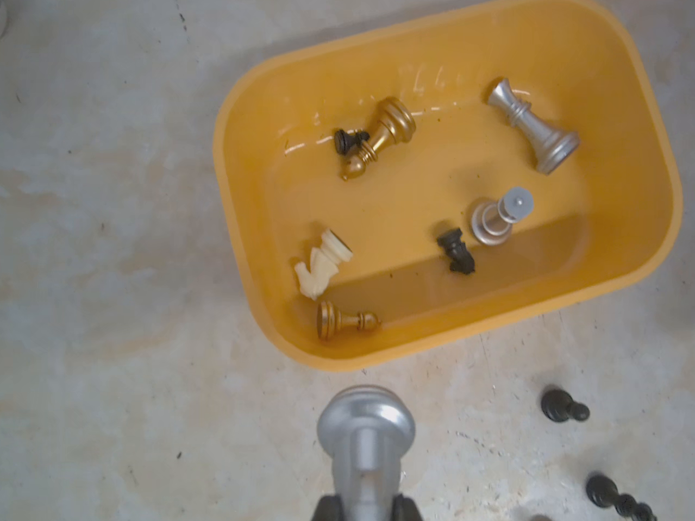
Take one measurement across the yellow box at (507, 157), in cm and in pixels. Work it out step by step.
Physical size ≈ 24.1 cm
Endpoints: (230, 238), (659, 113)
Apparent size = √((659 − 230)² + (238 − 113)²) = 447 px
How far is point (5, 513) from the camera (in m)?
0.232
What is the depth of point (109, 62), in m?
0.259
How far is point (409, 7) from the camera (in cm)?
27.0
